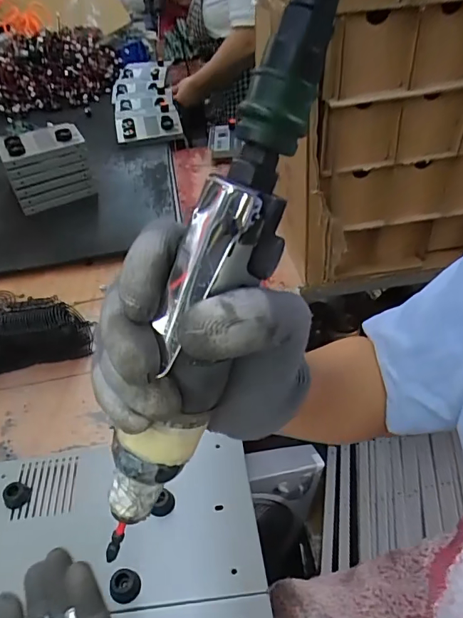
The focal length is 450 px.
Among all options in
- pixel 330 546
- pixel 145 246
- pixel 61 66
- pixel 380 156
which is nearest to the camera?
pixel 145 246

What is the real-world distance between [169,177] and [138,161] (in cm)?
9.8

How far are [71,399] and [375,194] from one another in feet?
1.538

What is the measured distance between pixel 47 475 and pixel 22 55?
3.516 feet

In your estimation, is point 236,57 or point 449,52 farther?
point 236,57

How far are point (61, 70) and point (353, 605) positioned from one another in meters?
1.256

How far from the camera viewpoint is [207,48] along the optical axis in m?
1.381

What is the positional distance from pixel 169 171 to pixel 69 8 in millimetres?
667

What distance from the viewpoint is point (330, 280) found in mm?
640

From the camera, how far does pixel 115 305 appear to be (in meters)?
0.175

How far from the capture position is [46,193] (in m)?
0.840

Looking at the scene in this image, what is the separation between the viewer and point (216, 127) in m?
1.030

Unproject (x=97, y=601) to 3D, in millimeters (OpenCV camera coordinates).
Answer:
(-83, 182, 261)

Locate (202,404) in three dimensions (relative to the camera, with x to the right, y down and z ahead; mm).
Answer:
(-13, 42, 191)

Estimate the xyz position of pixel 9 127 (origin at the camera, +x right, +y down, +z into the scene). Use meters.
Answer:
(-0.534, -0.432, 1.089)

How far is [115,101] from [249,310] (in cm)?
114.3

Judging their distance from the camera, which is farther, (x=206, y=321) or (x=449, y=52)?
(x=449, y=52)

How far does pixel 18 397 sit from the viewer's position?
521mm

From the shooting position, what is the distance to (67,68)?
3.768 ft

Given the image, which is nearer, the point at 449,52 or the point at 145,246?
the point at 145,246

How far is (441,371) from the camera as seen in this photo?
0.301m

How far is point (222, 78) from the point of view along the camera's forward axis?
1244mm

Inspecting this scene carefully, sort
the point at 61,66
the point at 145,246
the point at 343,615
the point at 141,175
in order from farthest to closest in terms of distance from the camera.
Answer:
the point at 61,66, the point at 141,175, the point at 343,615, the point at 145,246
